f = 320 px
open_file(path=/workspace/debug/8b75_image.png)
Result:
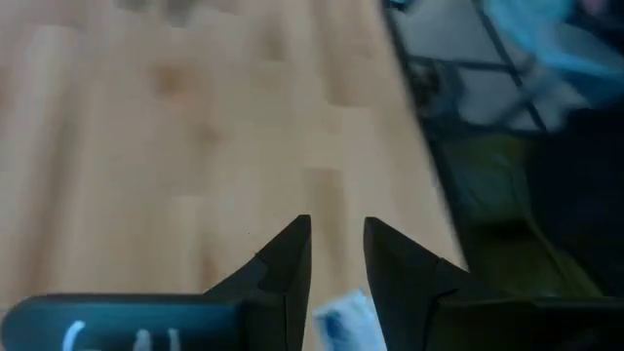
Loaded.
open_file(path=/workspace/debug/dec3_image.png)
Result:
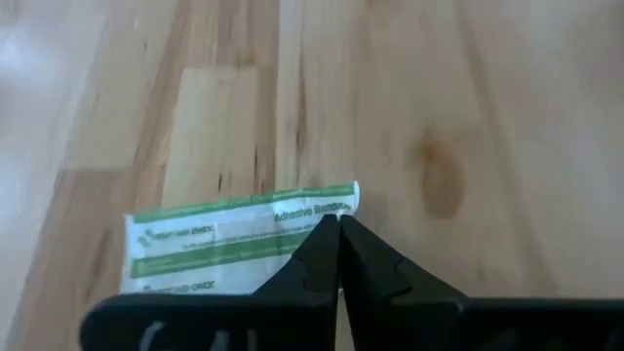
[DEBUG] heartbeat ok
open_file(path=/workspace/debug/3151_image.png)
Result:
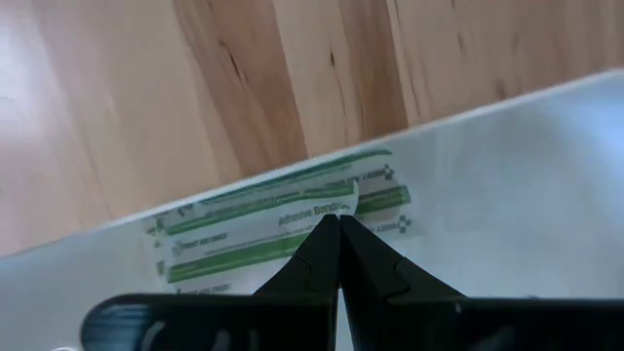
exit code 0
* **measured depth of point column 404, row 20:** 12.4 cm.
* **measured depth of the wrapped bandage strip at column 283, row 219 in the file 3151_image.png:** 14.7 cm.
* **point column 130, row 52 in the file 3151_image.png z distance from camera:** 14.7 cm.
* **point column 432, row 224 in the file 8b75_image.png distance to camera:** 29.3 cm.
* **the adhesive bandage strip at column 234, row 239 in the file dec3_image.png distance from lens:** 11.3 cm.
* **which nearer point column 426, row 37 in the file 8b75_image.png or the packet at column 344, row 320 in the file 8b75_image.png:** The packet at column 344, row 320 in the file 8b75_image.png.
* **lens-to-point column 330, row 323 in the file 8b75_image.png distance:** 23.5 cm.
